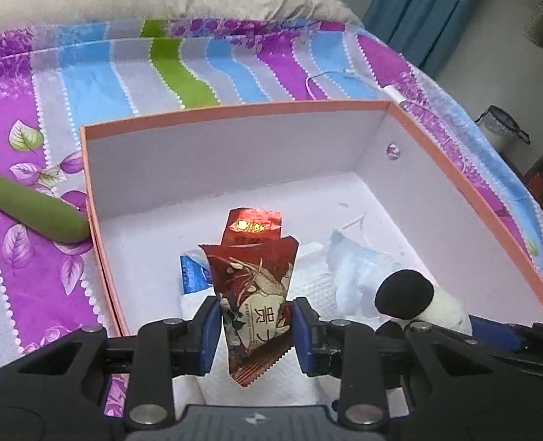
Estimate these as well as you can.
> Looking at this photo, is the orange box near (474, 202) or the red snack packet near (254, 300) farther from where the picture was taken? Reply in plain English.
Between the red snack packet near (254, 300) and the orange box near (474, 202), the one that lies farther from the camera is the orange box.
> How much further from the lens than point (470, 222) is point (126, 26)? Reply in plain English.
The depth of point (126, 26) exceeds that of point (470, 222) by 145 millimeters.
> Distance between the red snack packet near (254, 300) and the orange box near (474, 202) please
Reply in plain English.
Measured point to point, the red snack packet near (254, 300) and the orange box near (474, 202) are 291 millimeters apart.
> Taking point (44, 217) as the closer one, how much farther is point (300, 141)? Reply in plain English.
In this image, point (300, 141) is behind point (44, 217) by roughly 90 millimeters.
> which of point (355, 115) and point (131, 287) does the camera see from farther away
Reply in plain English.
Between point (355, 115) and point (131, 287), the greater distance from the camera belongs to point (355, 115).
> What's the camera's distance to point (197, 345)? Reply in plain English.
Seen from the camera, point (197, 345) lies at a depth of 97 millimeters.
